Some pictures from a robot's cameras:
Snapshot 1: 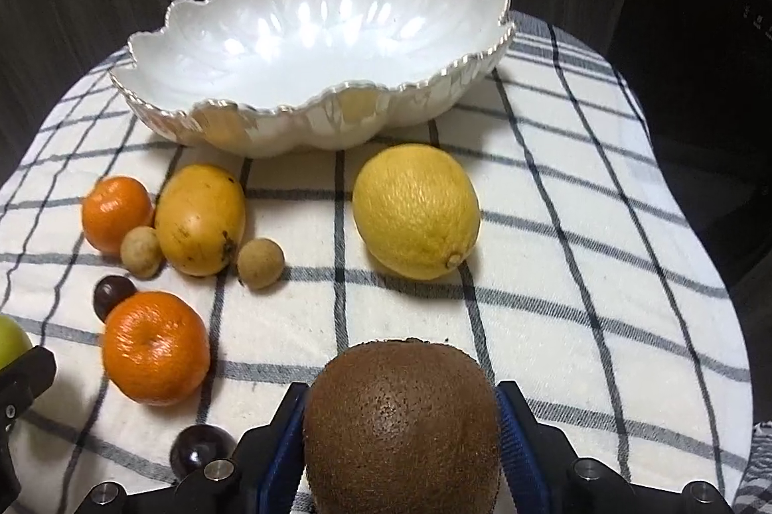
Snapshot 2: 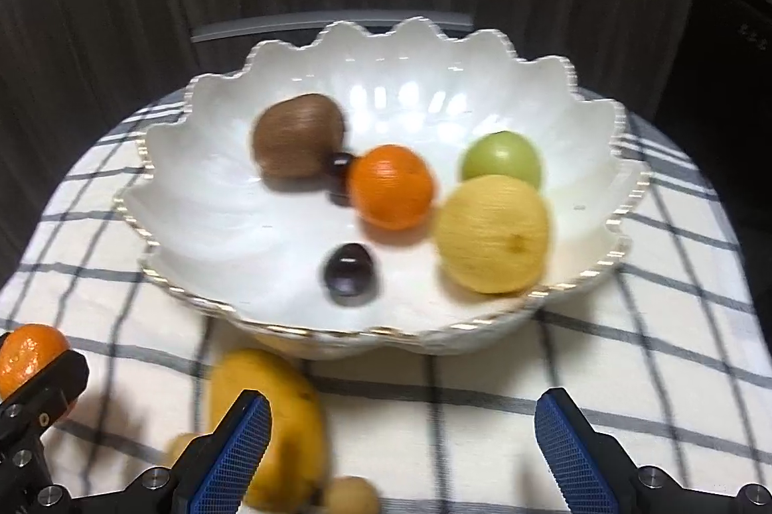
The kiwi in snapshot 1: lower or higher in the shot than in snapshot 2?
Lower
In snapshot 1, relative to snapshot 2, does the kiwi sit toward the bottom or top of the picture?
Bottom
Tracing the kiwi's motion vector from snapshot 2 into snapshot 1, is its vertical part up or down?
Down
